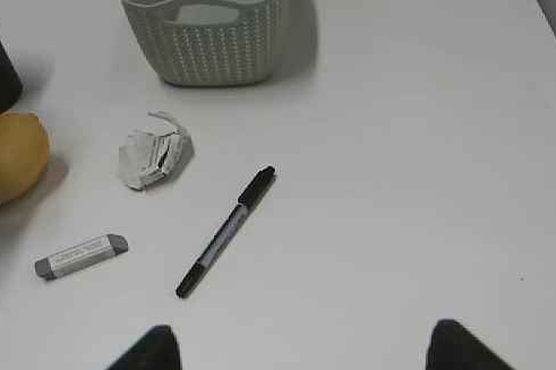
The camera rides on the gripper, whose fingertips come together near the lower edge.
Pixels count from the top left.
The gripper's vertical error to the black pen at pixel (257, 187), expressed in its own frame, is 2.6 inches down.
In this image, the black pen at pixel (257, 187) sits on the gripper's left.
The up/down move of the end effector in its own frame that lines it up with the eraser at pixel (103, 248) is 3.7 inches down.
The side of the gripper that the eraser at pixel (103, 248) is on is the left.
